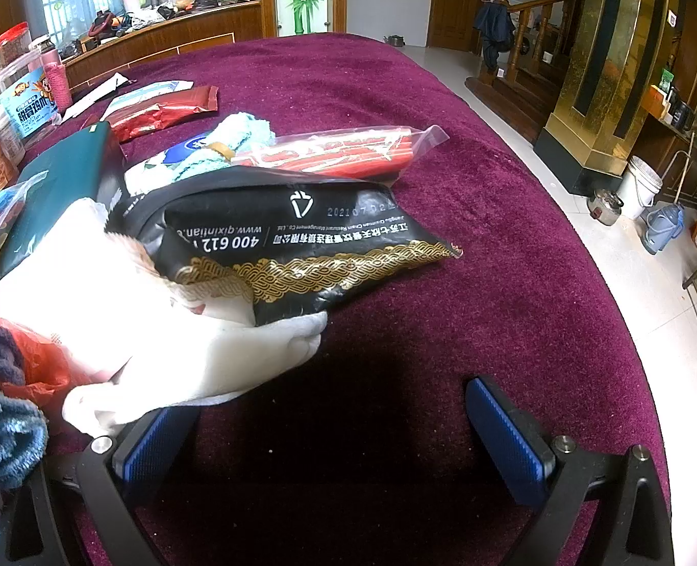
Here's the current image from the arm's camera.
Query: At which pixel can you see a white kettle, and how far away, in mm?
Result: Not found
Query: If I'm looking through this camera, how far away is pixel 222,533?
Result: About 74 mm
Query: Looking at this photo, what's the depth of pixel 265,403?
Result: About 104 mm
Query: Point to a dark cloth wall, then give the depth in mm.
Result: No dark cloth wall in view
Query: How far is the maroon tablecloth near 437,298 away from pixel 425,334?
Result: About 19 mm
